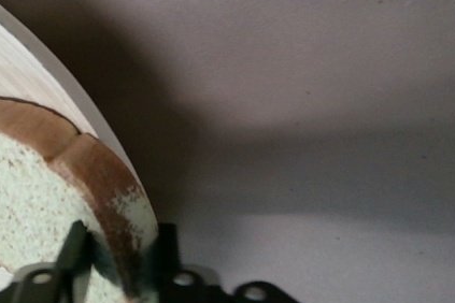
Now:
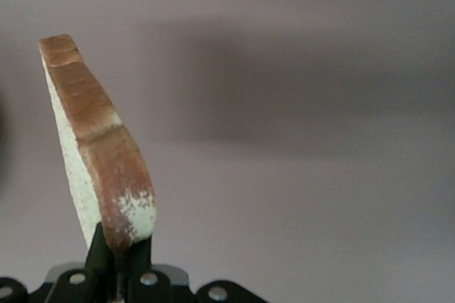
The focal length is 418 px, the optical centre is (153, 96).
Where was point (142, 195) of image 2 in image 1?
moved
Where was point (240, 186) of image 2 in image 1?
out of view
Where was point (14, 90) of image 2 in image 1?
[227, 85]
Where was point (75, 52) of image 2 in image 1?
moved
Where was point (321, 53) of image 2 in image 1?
out of view
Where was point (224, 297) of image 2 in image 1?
on the gripper
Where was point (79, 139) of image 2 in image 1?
moved
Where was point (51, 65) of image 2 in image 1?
moved
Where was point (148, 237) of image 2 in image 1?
on the gripper
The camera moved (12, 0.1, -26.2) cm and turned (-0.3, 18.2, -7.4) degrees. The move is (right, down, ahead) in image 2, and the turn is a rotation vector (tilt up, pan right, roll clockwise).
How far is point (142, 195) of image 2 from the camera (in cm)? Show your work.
In image 1: it moved, so can't triangulate
Depth by eye: about 13.5 cm
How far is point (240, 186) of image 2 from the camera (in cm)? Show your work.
In image 1: out of view, so can't triangulate
Depth by eye: about 42.3 cm
